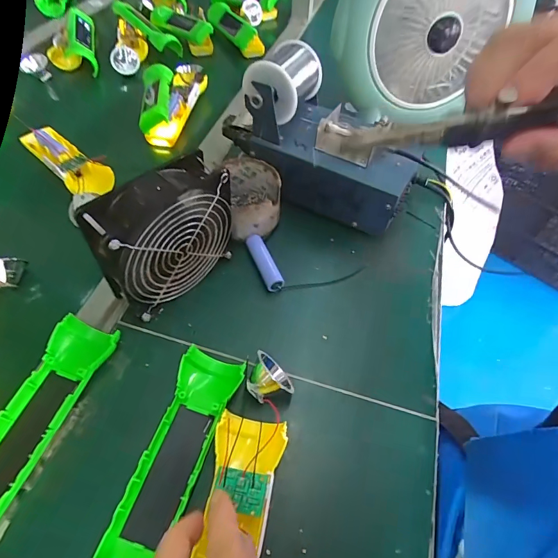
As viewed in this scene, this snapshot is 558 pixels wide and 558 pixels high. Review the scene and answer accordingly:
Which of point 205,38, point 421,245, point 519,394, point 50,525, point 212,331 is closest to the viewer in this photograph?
point 50,525

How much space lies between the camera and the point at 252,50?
673 millimetres

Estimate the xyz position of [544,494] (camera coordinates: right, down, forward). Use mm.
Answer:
(134, 108, 188)

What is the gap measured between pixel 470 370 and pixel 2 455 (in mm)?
1247

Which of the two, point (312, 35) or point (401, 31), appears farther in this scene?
point (312, 35)

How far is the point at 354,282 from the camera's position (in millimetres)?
396

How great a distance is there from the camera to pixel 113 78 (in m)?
0.641

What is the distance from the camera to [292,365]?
0.336 metres

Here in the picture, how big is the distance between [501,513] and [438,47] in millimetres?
506

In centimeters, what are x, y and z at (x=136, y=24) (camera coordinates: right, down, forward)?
(-25.8, -46.2, 67.8)

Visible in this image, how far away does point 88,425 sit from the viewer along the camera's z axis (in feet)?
0.962

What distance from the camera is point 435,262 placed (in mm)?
419

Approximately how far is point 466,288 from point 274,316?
1.043m

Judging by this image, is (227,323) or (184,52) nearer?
(227,323)

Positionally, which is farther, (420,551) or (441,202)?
(441,202)

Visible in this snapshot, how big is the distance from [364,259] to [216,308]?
0.556 feet

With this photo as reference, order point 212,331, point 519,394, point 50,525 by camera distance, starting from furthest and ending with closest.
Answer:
1. point 519,394
2. point 212,331
3. point 50,525

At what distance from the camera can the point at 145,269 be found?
12.02 inches

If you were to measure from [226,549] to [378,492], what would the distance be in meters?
0.141

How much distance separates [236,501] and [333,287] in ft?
0.715

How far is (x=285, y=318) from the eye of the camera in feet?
1.195

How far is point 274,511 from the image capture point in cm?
27.0

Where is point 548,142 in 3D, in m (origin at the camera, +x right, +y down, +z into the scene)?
(0.135, -0.068, 0.187)
